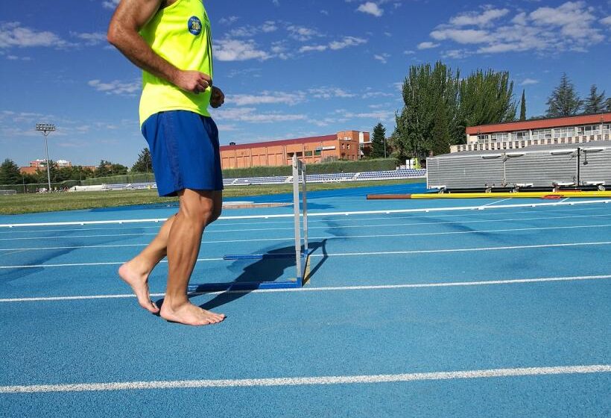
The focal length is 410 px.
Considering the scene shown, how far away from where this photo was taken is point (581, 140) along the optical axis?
129 feet

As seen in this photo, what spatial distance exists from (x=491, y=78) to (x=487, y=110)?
4.64 meters

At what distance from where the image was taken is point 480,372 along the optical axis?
203 centimetres

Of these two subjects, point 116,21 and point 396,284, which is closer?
point 116,21

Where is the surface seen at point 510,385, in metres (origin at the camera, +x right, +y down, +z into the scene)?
(0.94, 0.81, 1.89)

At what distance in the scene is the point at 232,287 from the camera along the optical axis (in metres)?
3.71

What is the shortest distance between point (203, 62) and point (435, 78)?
55.3 m

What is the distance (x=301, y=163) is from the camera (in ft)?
13.8

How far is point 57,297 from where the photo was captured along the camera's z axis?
12.2ft

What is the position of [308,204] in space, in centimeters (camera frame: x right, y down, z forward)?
(13, -15, 1553)

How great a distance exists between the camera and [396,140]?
5344 centimetres

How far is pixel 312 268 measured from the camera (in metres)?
4.57

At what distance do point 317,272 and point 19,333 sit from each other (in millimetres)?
2605

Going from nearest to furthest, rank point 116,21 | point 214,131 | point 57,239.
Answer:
point 116,21 → point 214,131 → point 57,239

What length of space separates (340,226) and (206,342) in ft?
20.1

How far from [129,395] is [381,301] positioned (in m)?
1.97

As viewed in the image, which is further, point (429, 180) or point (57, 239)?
point (429, 180)

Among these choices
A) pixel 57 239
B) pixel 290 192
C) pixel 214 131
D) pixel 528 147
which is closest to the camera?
pixel 214 131

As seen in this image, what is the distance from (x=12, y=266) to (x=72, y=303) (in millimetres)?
2678

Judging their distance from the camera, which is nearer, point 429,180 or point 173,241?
point 173,241

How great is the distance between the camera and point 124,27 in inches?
95.4

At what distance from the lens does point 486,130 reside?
159 ft

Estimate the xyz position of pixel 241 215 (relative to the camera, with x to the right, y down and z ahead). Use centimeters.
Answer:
(-181, 18, 1176)
